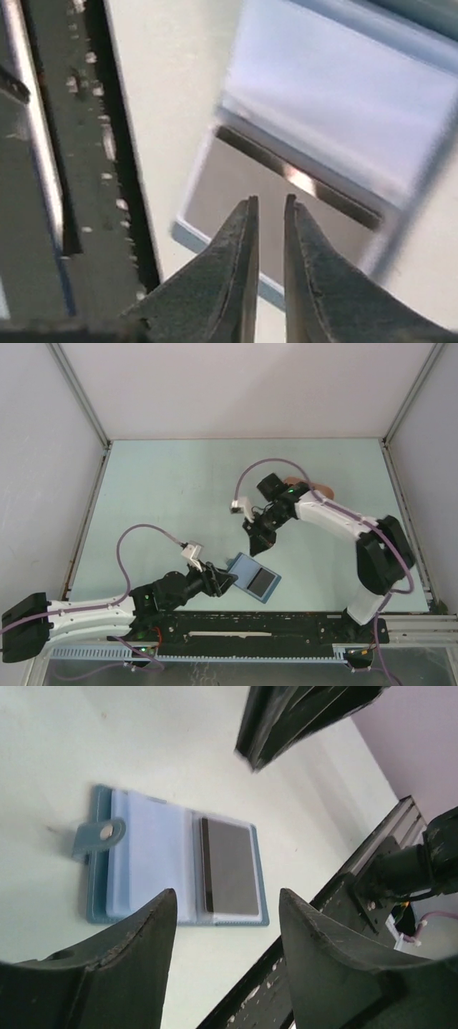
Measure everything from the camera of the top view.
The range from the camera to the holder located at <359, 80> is 226 millimeters.
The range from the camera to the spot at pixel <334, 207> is 242 millimeters.
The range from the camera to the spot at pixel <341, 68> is 228 millimeters.
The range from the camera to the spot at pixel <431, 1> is 210 millimeters.
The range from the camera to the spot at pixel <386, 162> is 233 millimeters.
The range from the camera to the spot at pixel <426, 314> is 244 millimeters.
